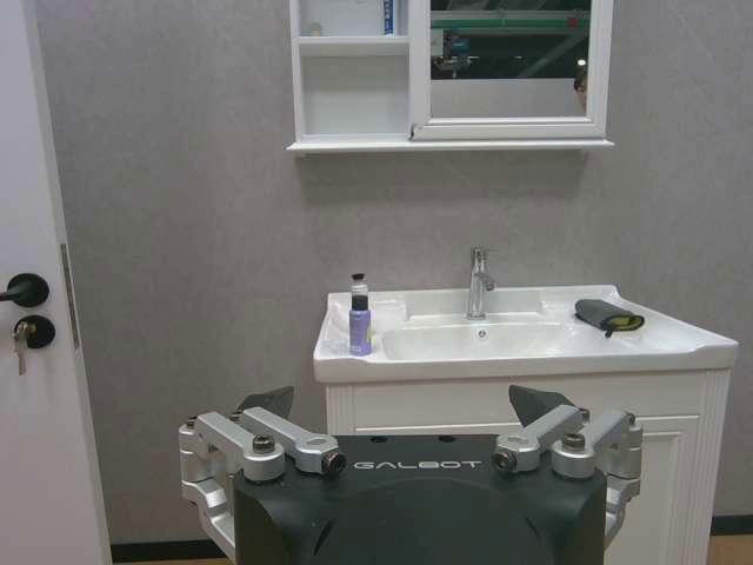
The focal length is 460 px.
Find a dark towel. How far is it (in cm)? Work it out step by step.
Position in the image: (606, 313)
Edges: (575, 306), (635, 330)
Apparent size = sqrt((635 - 575)**2 + (330 - 306)**2) = 65 px
Physical size ~ 15.0 cm
Depth = focal length * physical size / apparent size = 460 * 15.0 / 65 = 106.2 cm
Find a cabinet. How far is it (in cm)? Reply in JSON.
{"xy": [353, 84], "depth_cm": 112.6}
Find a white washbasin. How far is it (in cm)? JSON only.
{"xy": [519, 358], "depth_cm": 81.6}
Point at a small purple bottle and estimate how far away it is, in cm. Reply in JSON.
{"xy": [361, 326], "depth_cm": 91.8}
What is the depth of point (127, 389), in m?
1.26
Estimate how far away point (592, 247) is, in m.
1.25
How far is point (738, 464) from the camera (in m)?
1.37
